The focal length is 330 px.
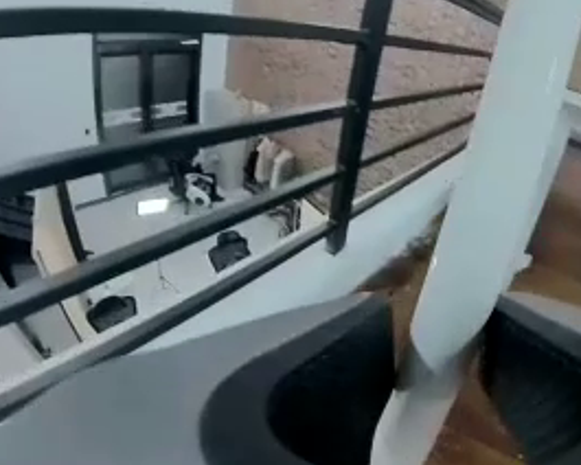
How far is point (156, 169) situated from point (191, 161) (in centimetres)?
70.5

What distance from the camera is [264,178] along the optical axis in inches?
251.50

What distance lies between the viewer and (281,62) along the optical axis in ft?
17.47

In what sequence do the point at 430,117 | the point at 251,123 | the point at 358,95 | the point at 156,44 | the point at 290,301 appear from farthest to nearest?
the point at 156,44 → the point at 430,117 → the point at 290,301 → the point at 358,95 → the point at 251,123

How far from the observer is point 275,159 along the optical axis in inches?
229.93

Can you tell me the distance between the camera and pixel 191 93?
652.0cm

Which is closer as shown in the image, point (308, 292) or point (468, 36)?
point (308, 292)

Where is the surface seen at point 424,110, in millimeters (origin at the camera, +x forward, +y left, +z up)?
(3799, -1647, 1536)

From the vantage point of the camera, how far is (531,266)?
1164 mm

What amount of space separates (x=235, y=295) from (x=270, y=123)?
0.49 metres

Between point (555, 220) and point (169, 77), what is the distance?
21.492 feet

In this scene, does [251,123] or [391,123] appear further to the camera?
[391,123]

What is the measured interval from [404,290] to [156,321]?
751 mm

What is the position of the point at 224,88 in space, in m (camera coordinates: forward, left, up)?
(6.852, 1.517, 2.888)

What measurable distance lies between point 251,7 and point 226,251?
4.35 metres

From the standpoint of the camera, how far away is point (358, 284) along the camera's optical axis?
1.14m

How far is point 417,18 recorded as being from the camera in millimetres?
3267

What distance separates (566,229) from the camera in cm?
137.5

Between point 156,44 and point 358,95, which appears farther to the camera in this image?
point 156,44

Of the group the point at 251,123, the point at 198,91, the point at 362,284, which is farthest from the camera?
the point at 198,91

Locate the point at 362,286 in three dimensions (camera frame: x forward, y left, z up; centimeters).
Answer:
(113.9, -23.3, -18.6)

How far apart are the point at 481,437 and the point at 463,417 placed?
0.07m

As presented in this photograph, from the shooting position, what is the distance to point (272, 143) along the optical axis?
6.02 m
